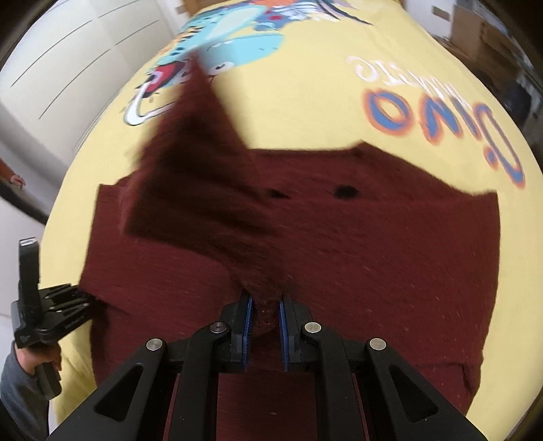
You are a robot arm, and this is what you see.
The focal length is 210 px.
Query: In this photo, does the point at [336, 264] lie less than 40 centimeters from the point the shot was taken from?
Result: yes
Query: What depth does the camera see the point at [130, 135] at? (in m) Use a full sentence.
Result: Along the camera's viewing axis, the point at [130, 135] is 0.324 meters out.
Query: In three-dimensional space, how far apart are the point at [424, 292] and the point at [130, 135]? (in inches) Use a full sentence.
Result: Going straight from the point at [424, 292] to the point at [130, 135] covers 20.2 inches.
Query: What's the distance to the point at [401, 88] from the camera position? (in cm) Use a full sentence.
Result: In this image, the depth of the point at [401, 88] is roughly 22.4 centimeters.
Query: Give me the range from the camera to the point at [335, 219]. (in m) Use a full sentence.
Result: From the lens, the point at [335, 219] is about 0.169 meters away.
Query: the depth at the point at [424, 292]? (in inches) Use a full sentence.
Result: The point at [424, 292] appears at a camera distance of 5.2 inches.
